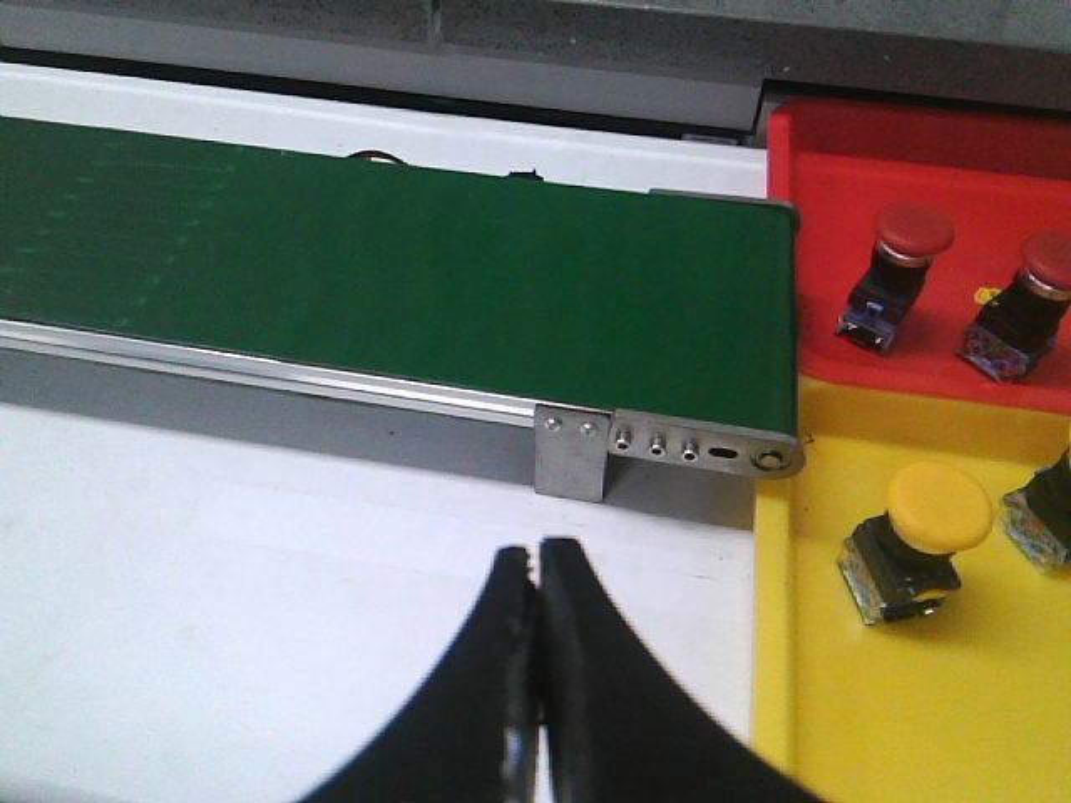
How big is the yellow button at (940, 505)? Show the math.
True size ≈ 3.5 cm
Edge pixels: (940, 462), (940, 552)
Size in pixels = 552 - 462 = 90 px
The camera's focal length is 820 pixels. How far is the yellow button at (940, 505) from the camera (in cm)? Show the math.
Depth = focal length · true size / size in pixels = 820 · 3.5 / 90 = 31.9 cm
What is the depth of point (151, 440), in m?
0.427
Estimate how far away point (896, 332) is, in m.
0.466
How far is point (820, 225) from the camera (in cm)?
53.0
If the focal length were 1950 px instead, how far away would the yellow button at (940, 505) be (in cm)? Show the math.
Depth = focal length · true size / size in pixels = 1950 · 3.5 / 90 = 75.8 cm
